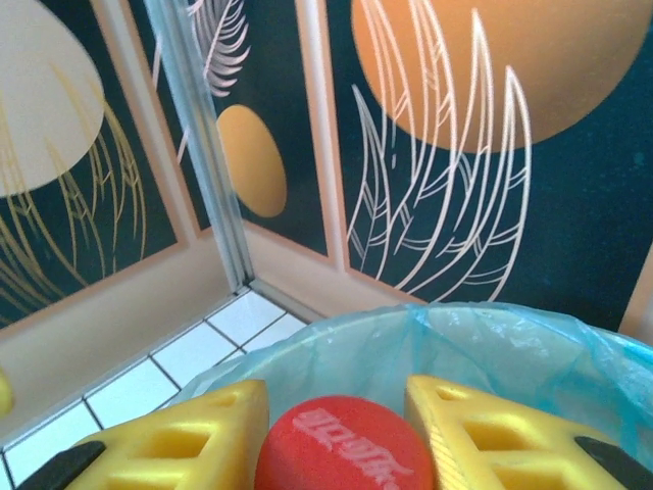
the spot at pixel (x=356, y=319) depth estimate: 8 inches
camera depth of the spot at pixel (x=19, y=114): 19 inches
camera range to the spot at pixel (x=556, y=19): 11 inches
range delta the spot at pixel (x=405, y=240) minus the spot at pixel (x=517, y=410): 15 inches
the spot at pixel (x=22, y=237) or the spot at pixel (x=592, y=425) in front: the spot at pixel (x=592, y=425)
